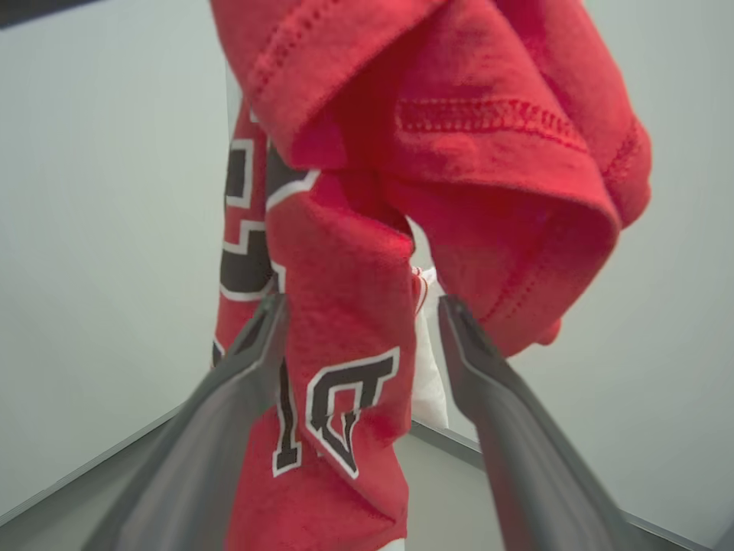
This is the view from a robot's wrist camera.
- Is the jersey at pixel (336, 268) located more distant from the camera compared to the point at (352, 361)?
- no
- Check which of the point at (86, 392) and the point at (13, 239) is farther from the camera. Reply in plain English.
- Checking the point at (86, 392) against the point at (13, 239), the farther from the camera turns out to be the point at (86, 392).
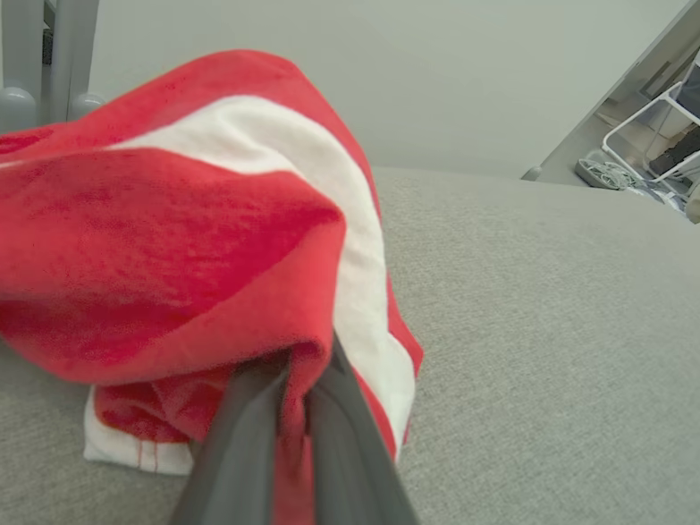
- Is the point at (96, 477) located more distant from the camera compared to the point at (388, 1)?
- no
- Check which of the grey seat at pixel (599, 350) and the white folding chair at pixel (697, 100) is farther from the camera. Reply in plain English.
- Checking the grey seat at pixel (599, 350) against the white folding chair at pixel (697, 100), the farther from the camera turns out to be the white folding chair.
